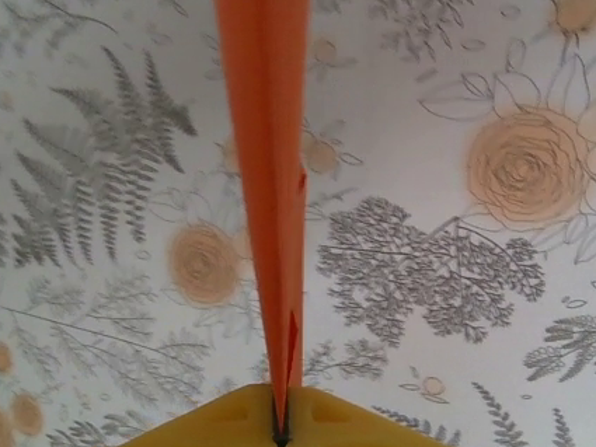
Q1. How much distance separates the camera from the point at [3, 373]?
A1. 34.1 centimeters

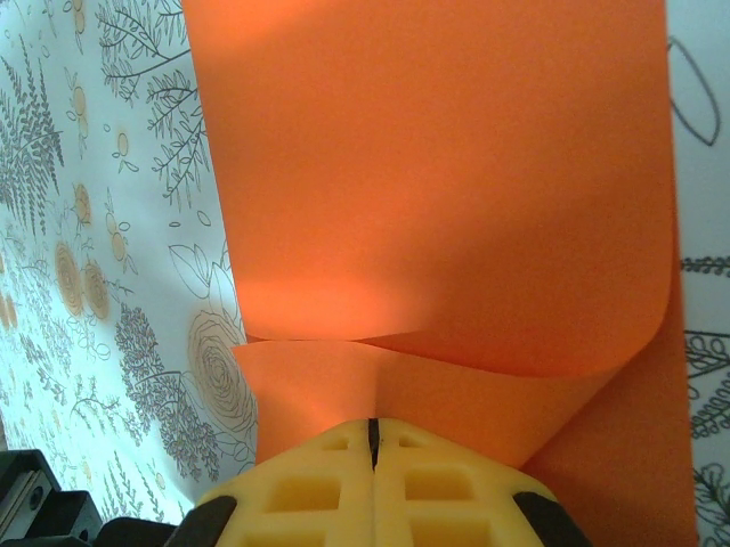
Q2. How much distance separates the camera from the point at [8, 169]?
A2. 27.6 centimeters

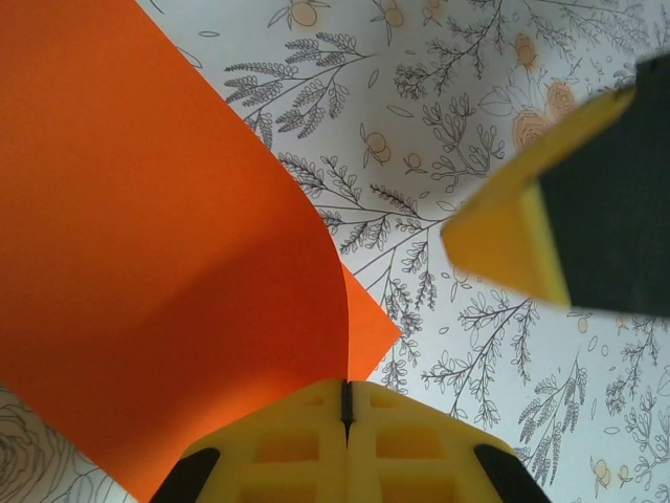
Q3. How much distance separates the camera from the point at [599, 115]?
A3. 10.7 centimeters

